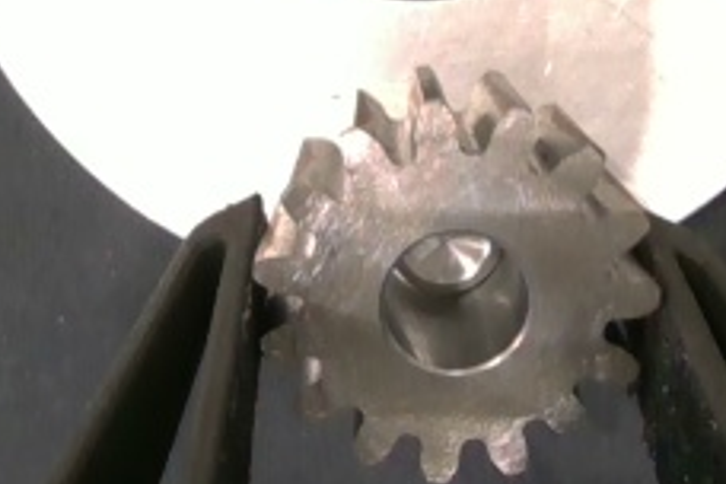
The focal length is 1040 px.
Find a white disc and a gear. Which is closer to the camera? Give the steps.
White disc: pixel (189, 49), depth ≈ 15.2 cm
Gear: pixel (453, 272), depth ≈ 12.2 cm
Comparison: 12.2 < 15.2
Closer to the camera: gear
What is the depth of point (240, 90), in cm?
15.3
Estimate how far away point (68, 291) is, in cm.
16.7
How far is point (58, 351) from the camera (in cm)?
17.0
